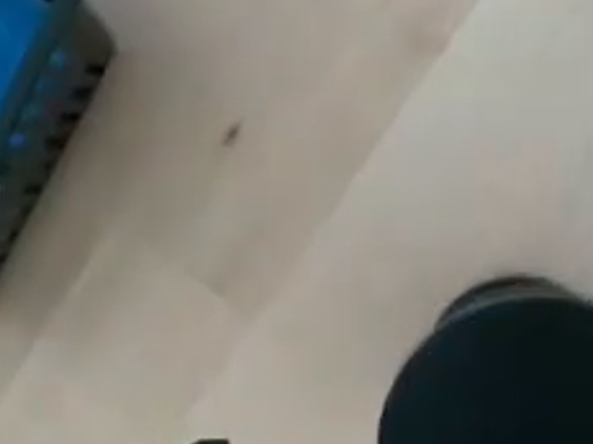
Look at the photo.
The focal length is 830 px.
Q: Estimate how far from the lens pixel column 317, row 422 is. (Unit: m)
A: 0.214
Q: Would pixel column 481, row 373 be more than 0.05 m from the camera in this shot? Reply YES or NO.
A: YES.
Q: Please tell me the depth of pixel column 394, row 152 as seen from the camera. (Unit: m)
A: 0.211
Q: Estimate the distance from the camera to pixel column 340, row 24. (Unit: m)
A: 0.215
